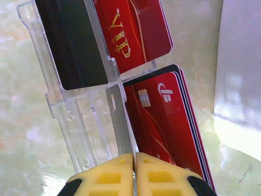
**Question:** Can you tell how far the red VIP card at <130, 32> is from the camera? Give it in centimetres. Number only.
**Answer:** 9.2

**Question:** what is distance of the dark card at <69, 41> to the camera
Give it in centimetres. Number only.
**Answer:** 11.1

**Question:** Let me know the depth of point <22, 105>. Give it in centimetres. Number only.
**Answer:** 18.3

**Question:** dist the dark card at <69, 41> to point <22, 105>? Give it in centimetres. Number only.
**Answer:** 12.1

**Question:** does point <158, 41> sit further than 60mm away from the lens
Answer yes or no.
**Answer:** Yes

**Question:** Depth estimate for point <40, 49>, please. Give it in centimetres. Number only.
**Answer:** 18.0

